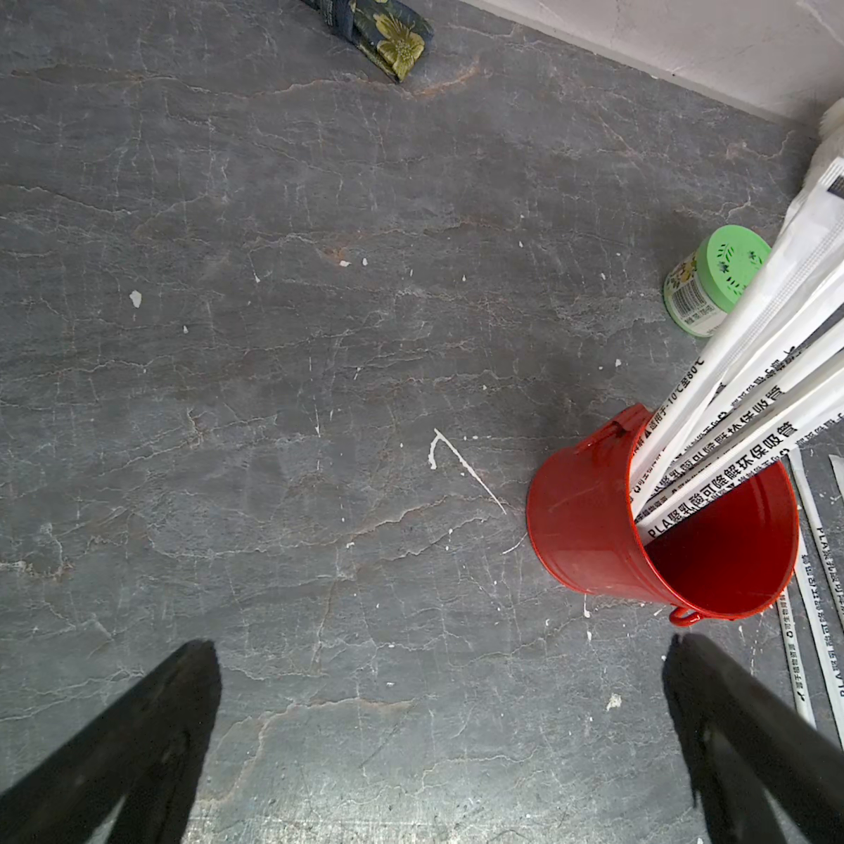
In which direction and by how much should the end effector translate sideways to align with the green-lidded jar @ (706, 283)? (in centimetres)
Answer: 19.2 cm to the right to line up with the green-lidded jar @ (706, 283).
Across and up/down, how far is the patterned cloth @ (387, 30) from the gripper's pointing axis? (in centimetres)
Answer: The in-plane displacement from the gripper axis to the patterned cloth @ (387, 30) amounts to 4.4 cm to the left and 16.3 cm up.
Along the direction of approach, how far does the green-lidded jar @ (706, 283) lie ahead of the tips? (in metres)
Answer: Approximately 0.285 m.
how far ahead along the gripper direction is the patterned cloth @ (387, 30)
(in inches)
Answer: 14.9 in in the pointing direction.
